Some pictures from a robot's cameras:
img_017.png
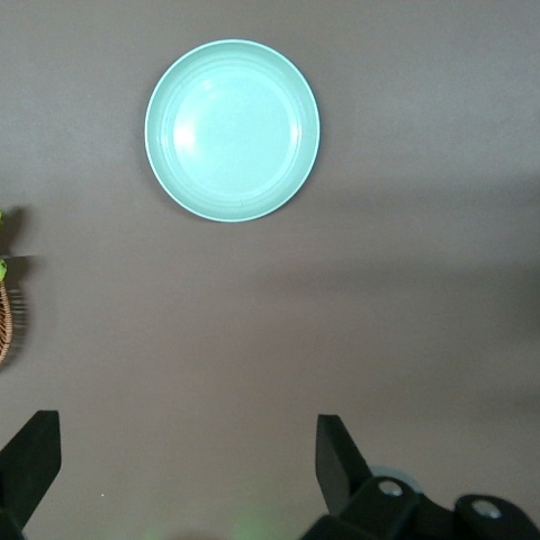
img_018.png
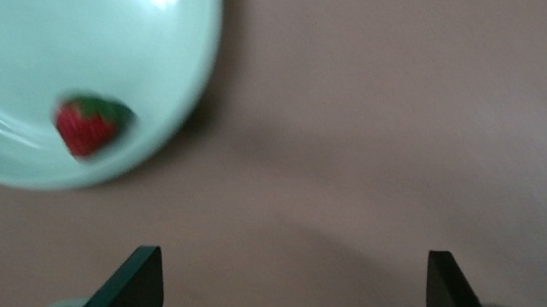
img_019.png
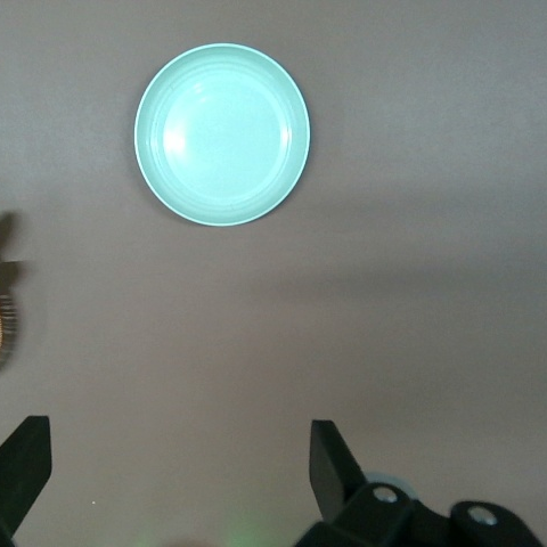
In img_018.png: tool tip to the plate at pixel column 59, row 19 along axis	0.10 m
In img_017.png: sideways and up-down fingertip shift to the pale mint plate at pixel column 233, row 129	right by 0.03 m / up by 0.20 m
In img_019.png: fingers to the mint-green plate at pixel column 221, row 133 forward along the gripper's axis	0.37 m
